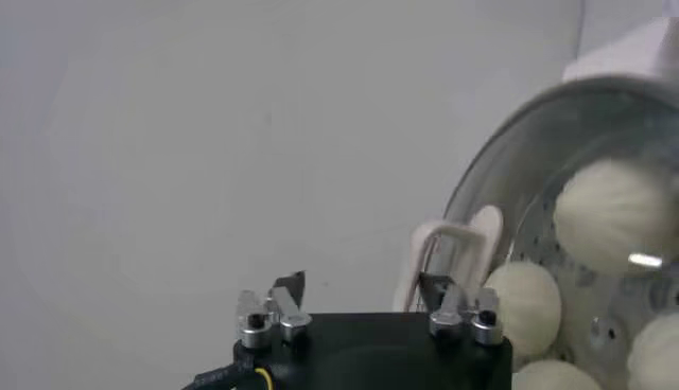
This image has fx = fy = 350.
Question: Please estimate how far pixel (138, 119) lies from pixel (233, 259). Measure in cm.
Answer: 25.4 cm

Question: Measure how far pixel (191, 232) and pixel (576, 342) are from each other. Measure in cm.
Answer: 47.4 cm

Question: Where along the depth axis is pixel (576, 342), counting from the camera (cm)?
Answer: 24.6 cm

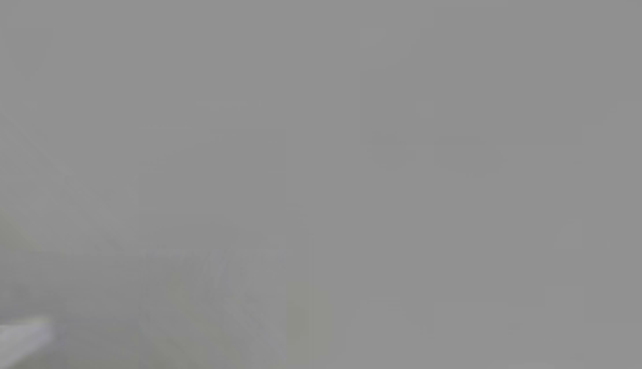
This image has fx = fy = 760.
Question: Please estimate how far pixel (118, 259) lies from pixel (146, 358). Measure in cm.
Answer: 9.7 cm

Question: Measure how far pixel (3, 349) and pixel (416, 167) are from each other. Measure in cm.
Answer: 34.5 cm

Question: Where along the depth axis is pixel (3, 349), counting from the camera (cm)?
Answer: 57.4 cm

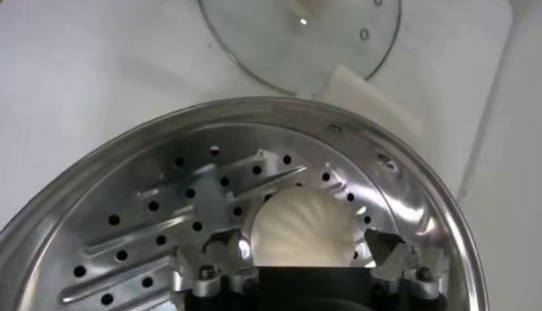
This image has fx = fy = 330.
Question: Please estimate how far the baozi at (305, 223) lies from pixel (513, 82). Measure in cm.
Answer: 40.5 cm

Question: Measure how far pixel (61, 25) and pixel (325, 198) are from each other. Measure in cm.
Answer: 31.3 cm

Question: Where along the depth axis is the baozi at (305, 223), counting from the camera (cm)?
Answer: 24.3 cm

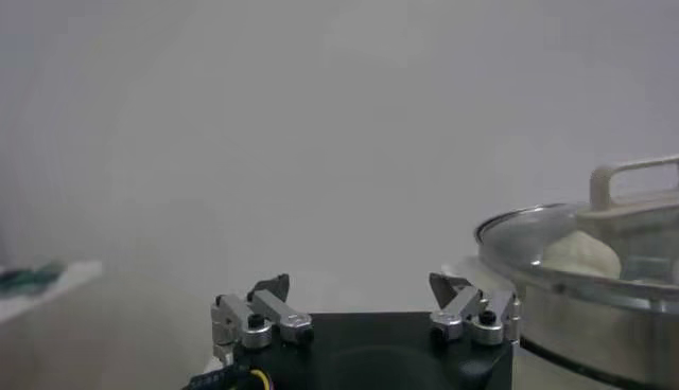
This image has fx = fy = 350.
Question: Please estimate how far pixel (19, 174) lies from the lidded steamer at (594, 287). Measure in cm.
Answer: 77.2 cm

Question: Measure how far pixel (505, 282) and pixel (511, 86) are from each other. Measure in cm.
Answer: 43.4 cm

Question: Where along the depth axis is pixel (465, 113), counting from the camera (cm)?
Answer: 59.8 cm

